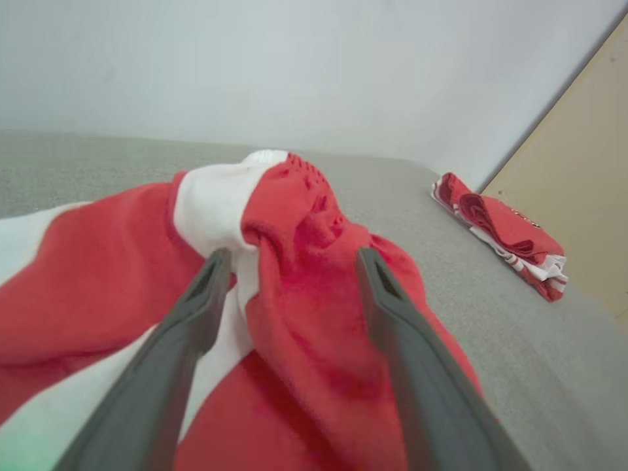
[request] does the camera sit more than 32 cm from point 363,76
Reply YES or NO.
[reply] YES
[request] Find the depth of point 152,107. Answer in centimetres.
[reply] Approximately 40.3 cm
[request] Camera-to-point 116,34 range in centimetres?
[reply] Approximately 32.6 cm
[request] Tell which is farther away: point 263,71 or point 138,82.
[reply] Point 263,71
[request] How far back from the lens is point 108,103 in centimetres?
[reply] Approximately 36.8 cm
[request] What's the range from the camera to point 360,19 in centimetres?
[reply] Approximately 49.0 cm
[request] If you stretched a string from point 116,34 straight to point 360,19, how long would it be in centimetres?
[reply] Approximately 35.4 cm
